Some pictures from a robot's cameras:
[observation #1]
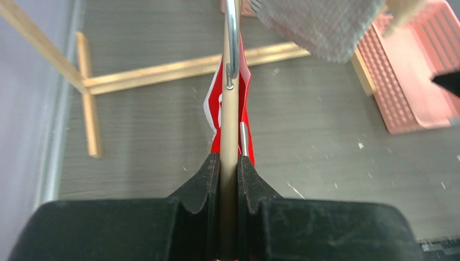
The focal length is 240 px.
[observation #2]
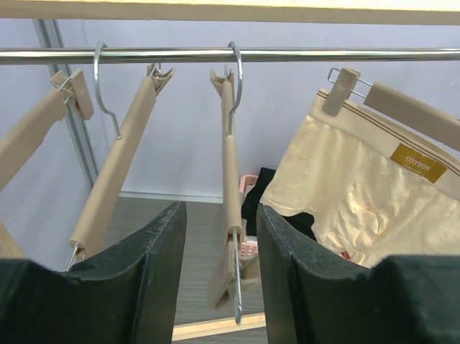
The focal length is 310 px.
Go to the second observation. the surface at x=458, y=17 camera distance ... 21.9 cm
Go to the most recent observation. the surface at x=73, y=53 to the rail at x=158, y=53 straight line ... 5.4 cm
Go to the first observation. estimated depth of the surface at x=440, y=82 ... 34.8 cm
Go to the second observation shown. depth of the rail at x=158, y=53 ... 21.3 cm
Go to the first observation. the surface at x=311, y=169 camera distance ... 46.6 cm
